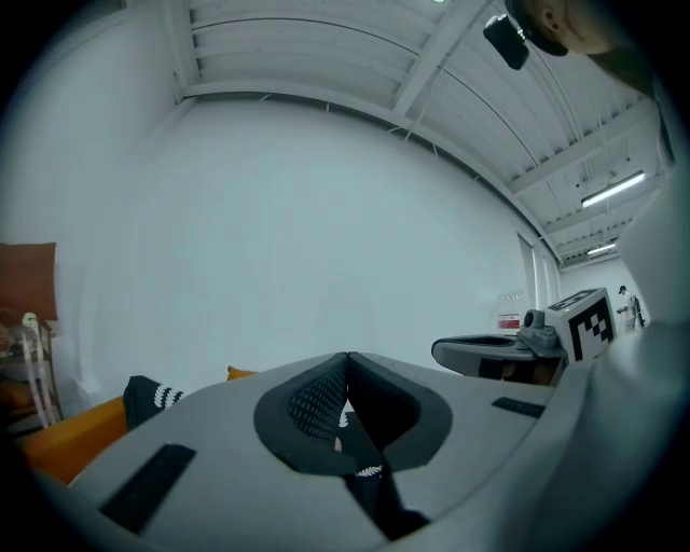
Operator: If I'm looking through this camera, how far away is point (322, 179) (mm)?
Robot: Close to 905 mm.
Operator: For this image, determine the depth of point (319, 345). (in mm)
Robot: Its depth is about 708 mm.
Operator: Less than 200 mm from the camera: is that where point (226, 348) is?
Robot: No
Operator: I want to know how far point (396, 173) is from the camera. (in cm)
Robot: I'd say 110.9 cm.
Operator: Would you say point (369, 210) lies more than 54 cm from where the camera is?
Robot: Yes
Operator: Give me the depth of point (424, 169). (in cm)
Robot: 123.8 cm, roughly.
